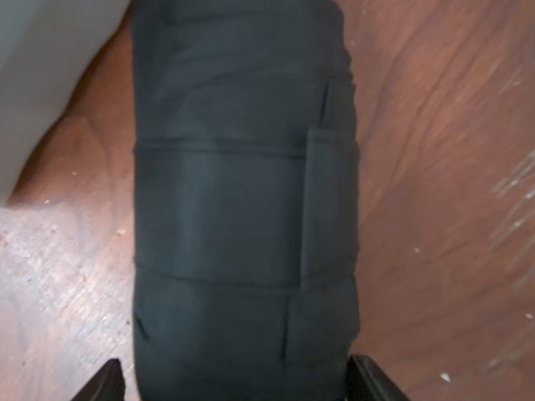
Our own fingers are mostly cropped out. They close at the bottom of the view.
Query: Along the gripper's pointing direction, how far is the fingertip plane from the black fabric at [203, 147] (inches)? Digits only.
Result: 0.3
